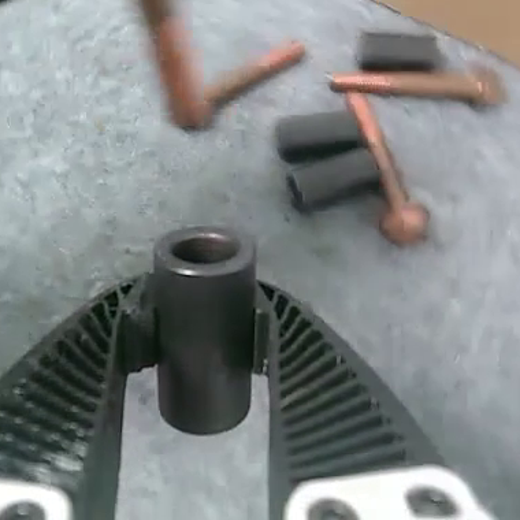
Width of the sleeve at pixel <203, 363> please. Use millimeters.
Best guess: 19 mm.
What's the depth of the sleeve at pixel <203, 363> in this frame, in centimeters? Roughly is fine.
I'd estimate 12 cm.
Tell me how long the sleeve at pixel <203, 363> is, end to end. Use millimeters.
I'd guess 42 mm.
